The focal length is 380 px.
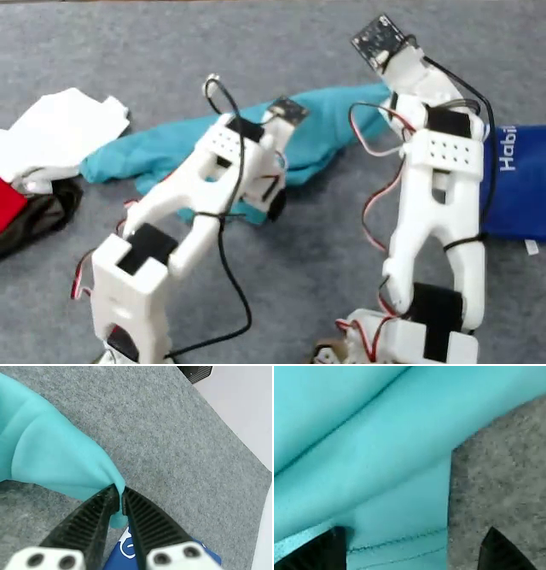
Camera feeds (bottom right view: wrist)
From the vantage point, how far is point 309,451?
11.8 centimetres

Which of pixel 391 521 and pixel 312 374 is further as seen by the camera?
pixel 391 521

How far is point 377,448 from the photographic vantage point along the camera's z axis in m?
0.113

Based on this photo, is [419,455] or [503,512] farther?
[503,512]

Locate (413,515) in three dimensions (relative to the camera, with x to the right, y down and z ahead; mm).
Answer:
(1, 17, 139)

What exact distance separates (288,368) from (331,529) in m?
0.055

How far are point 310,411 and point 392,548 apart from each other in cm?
6.1

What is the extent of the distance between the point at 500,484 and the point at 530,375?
0.041 m

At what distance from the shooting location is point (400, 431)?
0.112 m

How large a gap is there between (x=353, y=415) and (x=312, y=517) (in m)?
0.035

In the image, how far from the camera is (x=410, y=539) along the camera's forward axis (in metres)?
0.143

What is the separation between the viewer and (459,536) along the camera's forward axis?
0.475 ft

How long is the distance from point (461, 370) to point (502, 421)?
1.10 inches

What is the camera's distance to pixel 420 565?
0.485ft

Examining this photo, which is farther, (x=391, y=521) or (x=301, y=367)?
(x=391, y=521)

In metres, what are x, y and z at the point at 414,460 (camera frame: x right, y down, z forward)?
(0.001, -0.002, 0.117)

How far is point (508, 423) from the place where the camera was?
5.10 inches

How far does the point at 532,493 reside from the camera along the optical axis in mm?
141

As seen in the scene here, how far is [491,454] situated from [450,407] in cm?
3.0

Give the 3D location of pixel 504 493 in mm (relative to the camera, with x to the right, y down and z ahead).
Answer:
(32, 9, 139)

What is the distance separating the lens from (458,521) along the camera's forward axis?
0.467ft
